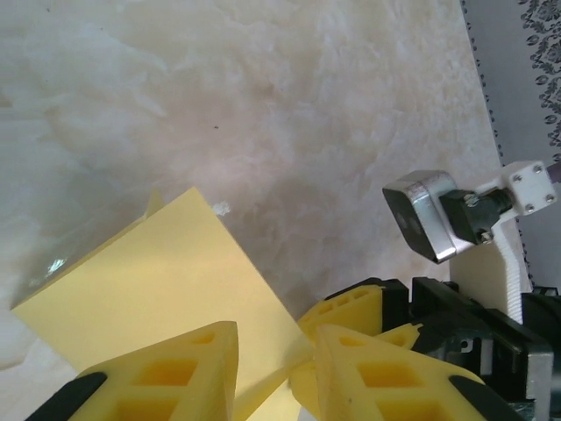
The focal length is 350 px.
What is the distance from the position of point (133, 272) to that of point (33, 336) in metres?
0.059

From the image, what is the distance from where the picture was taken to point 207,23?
215 millimetres

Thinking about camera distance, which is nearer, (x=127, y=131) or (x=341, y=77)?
(x=127, y=131)

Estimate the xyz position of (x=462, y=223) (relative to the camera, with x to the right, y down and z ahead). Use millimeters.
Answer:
(83, 4, 152)

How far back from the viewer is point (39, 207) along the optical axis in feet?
0.502

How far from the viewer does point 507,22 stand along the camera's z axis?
1.675 ft

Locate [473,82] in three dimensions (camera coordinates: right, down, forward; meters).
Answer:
(0.267, -0.175, 0.459)

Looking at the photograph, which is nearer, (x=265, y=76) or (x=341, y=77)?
(x=265, y=76)

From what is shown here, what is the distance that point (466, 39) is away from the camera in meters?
0.458

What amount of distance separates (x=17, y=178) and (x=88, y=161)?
3.0 cm

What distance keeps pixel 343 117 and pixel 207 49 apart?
0.125m

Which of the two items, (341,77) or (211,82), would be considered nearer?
(211,82)

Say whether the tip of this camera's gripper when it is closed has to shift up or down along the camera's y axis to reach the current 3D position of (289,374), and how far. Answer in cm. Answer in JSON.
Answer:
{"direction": "down", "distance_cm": 3.9}

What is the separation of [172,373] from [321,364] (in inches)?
1.41

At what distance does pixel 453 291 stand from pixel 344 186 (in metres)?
0.125

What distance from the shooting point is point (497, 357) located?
0.460 ft

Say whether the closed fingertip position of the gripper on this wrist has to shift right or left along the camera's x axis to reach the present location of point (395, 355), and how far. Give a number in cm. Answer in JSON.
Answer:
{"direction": "right", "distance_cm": 2.5}

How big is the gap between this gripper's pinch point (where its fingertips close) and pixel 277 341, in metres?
0.065

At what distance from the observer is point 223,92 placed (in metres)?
0.218

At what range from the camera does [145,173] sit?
0.601ft

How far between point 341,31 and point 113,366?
0.309 m

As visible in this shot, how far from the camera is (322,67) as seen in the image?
27.6 cm

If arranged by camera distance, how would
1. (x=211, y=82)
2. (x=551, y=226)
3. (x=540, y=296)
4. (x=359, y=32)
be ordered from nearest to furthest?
(x=540, y=296)
(x=211, y=82)
(x=359, y=32)
(x=551, y=226)

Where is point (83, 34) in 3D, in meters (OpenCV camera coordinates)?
(-0.096, -0.089, 0.171)

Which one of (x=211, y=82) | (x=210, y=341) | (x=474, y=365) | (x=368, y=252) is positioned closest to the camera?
(x=210, y=341)

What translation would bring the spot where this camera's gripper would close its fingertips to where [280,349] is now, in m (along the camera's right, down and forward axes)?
(0.002, 0.027, 0.061)

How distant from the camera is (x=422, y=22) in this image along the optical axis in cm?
38.8
